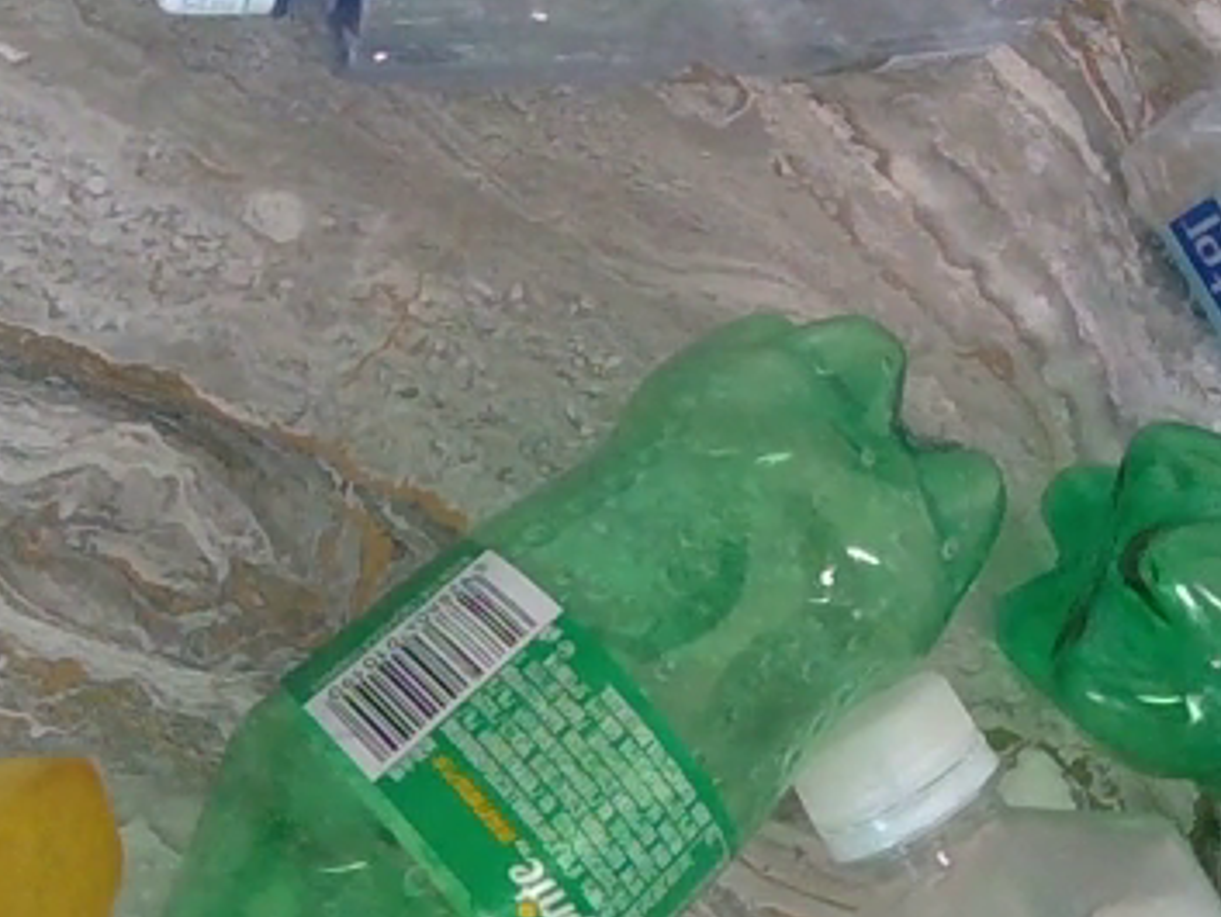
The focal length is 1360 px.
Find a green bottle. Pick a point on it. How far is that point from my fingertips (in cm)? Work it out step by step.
Where the fingertips would meet: pixel (786, 827), depth ≈ 9.3 cm
Green bottle: pixel (479, 801), depth ≈ 16.3 cm
Ahead = object depth - fingertip depth = 16.3 - 9.3 = 7.0 cm
Right of the fingertips ≈ -3.6 cm
Down from the fingertips ≈ 2.3 cm
Straight-line distance = sqrt(ahead^2 + right^2 + down^2) = sqrt(7.0^2 + (-3.6)^2 + 2.3^2) = 8.2 cm
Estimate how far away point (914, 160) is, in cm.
30.8
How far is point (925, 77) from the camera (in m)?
0.318
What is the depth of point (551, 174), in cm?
26.6
